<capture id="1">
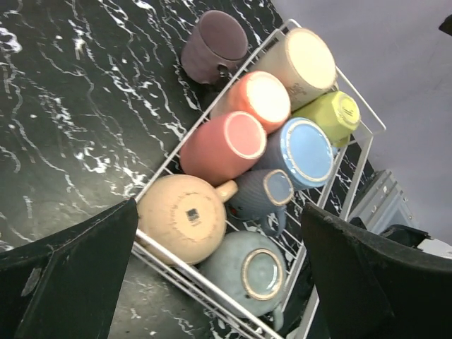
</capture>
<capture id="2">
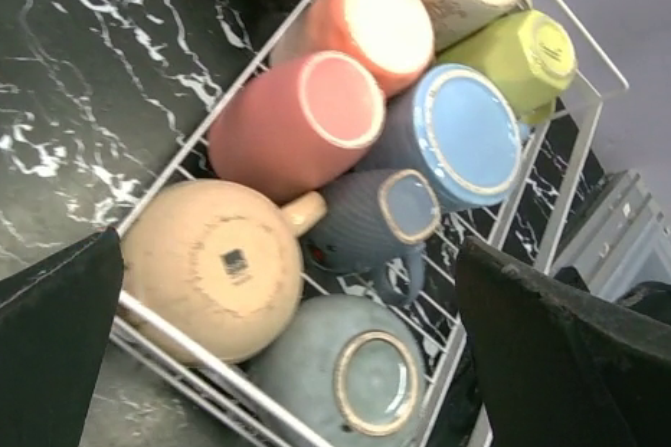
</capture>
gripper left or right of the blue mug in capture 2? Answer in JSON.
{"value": "left"}

